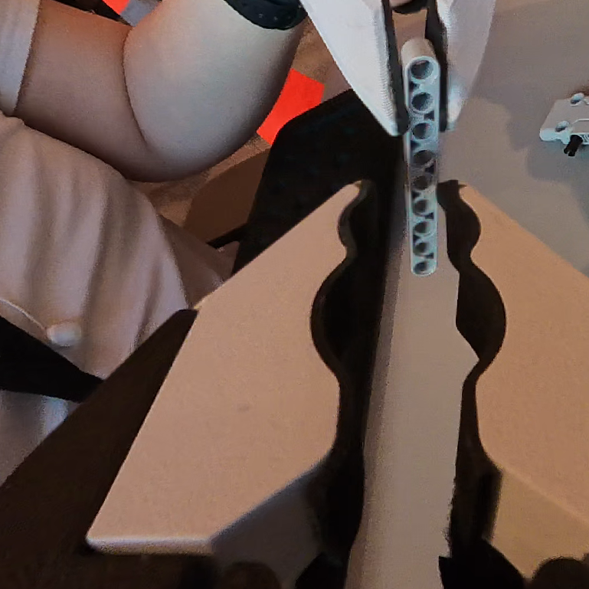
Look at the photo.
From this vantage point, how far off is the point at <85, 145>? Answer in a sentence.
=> The distance from the camera to the point at <85, 145> is 435 mm.
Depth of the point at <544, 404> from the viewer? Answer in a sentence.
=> Seen from the camera, the point at <544, 404> lies at a depth of 75 mm.
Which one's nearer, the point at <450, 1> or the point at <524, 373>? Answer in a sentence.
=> From the camera's viewpoint, the closer of the point at <450, 1> and the point at <524, 373> is the point at <524, 373>.
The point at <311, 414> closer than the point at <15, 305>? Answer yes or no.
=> Yes.
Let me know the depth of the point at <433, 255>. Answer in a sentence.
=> From where the picture was taken, the point at <433, 255> is about 166 mm away.
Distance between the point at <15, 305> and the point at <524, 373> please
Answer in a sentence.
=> Between the point at <15, 305> and the point at <524, 373>, the distance is 304 mm.
